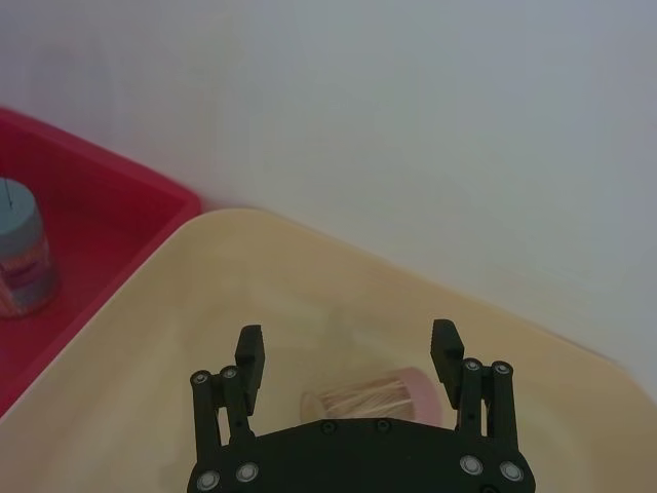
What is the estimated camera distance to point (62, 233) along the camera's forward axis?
29.9 cm

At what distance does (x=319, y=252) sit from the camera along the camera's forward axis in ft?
0.923

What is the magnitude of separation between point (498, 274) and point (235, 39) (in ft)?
0.696

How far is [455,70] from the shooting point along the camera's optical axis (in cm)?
18.9

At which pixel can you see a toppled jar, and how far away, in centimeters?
(364, 394), 26.5 centimeters

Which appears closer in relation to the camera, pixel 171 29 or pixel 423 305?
pixel 171 29

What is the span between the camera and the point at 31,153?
11.22 inches

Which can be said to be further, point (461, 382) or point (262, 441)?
point (461, 382)

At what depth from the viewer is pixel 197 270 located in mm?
291

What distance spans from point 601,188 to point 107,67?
0.966ft

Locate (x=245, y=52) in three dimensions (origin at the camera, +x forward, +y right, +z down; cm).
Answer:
(21.9, -4.6, -10.6)

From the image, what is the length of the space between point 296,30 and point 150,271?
15.6 cm

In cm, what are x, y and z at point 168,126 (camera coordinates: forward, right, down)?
(26.7, -10.7, -8.0)

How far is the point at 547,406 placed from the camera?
307mm

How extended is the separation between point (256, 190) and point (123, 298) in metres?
0.109

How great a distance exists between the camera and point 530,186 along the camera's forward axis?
0.216m

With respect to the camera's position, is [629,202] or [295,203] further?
[295,203]

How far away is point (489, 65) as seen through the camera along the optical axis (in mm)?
182
